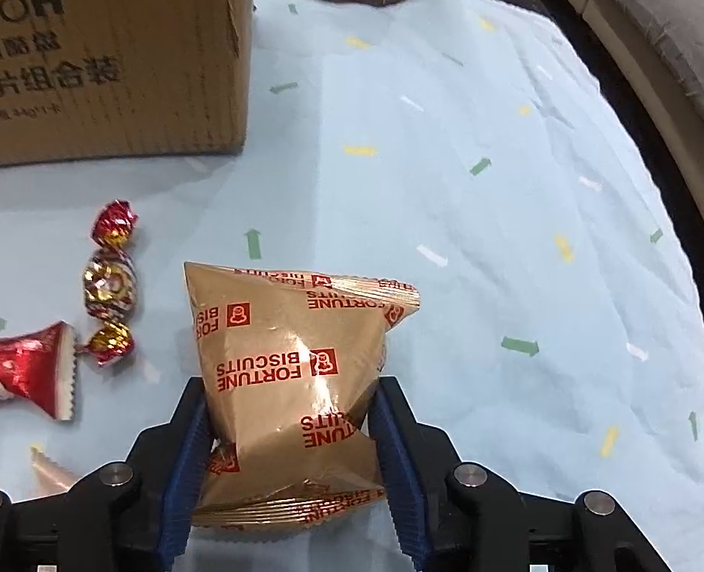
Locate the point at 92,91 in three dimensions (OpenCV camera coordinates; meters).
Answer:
(-0.101, -0.077, 0.145)

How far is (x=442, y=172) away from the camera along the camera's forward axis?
20.9 centimetres

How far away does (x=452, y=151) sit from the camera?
0.217 meters

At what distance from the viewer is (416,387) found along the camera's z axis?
157 mm

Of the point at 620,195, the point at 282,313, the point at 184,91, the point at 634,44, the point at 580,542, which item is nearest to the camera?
the point at 580,542

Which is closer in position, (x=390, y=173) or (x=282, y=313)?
(x=282, y=313)

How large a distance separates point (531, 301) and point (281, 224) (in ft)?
0.359

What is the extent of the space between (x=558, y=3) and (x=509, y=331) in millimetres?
1518

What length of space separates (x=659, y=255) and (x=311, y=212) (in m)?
0.188

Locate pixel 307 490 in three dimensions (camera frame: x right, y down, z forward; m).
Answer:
(-0.009, 0.047, 0.096)

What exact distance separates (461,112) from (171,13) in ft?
0.538

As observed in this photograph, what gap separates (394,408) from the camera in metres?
0.097

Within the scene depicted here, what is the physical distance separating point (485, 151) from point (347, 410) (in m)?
0.173

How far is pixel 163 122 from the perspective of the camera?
6.64 inches

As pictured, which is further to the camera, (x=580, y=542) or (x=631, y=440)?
(x=631, y=440)

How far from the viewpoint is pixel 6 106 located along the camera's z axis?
0.140 meters

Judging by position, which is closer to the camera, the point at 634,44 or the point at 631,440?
the point at 631,440

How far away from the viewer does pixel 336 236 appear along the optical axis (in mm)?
182

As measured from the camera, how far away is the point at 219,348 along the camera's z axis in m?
0.102

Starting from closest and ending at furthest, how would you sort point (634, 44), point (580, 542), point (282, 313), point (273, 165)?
point (580, 542), point (282, 313), point (273, 165), point (634, 44)

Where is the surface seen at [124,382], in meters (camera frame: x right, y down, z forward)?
(-0.078, 0.034, 0.140)

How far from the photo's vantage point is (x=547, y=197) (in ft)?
0.697

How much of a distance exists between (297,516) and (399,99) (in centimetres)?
20.8
